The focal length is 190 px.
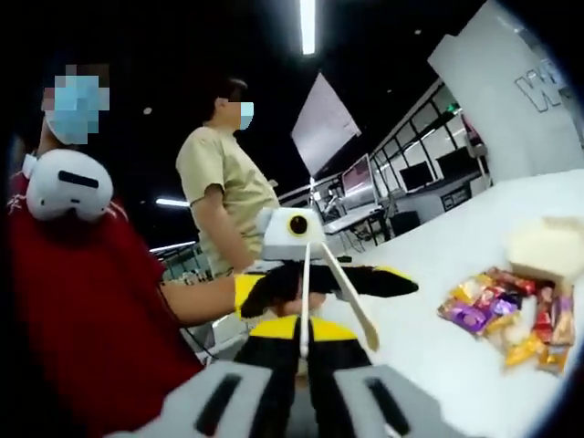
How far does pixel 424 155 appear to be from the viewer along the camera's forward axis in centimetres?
310.4

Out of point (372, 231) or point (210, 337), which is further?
point (372, 231)

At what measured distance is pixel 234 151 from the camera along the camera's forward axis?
0.59 m

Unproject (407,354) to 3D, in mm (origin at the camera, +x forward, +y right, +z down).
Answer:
(162, 124, 145)

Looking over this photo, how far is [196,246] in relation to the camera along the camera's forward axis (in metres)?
5.21

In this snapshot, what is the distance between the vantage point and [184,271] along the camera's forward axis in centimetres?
497.9

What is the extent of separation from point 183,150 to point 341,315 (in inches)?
25.29

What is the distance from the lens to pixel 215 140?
0.52 metres

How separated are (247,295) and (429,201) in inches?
91.24

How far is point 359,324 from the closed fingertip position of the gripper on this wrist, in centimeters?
19.7

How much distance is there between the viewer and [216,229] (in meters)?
0.49

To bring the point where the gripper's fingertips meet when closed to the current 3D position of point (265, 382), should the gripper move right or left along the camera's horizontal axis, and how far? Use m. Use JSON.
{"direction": "left", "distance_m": 0.024}

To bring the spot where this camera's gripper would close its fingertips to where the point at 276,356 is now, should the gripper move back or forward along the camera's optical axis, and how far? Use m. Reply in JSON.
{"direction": "back", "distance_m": 0.059}

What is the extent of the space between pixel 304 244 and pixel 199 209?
1.281 feet

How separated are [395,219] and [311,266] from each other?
245.2 cm

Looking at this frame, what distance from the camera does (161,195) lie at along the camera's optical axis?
330.9 cm

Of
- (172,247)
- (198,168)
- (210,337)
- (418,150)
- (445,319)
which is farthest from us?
(172,247)

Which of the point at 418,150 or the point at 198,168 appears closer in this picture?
the point at 198,168

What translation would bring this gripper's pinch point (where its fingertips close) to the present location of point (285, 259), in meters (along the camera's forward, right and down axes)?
(0.085, -0.029, -0.022)

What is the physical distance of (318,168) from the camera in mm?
1045

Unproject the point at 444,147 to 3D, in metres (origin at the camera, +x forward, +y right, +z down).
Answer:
(2.472, 2.579, -1.482)

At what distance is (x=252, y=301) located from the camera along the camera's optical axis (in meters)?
0.12

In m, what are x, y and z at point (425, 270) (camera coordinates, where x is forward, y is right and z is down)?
(0.333, 0.261, 0.085)

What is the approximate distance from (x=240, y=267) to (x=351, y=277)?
413 millimetres

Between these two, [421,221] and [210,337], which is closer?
[210,337]

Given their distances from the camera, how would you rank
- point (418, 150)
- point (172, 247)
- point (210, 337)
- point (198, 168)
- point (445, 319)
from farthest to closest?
1. point (172, 247)
2. point (418, 150)
3. point (210, 337)
4. point (198, 168)
5. point (445, 319)

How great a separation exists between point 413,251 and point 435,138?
11.527ft
